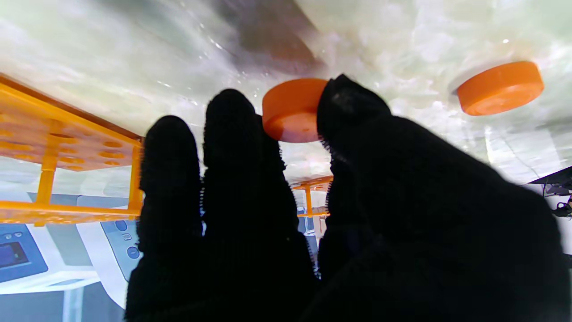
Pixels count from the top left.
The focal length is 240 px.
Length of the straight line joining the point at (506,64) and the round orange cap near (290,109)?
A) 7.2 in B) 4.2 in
B
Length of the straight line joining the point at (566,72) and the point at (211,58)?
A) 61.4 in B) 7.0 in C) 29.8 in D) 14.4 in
B
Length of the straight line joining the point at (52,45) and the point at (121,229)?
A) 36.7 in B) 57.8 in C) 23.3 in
C
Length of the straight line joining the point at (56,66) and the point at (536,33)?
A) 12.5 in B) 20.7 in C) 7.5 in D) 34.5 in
C
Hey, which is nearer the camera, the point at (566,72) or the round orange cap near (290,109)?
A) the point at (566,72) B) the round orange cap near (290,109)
B
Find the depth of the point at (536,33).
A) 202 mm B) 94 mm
B
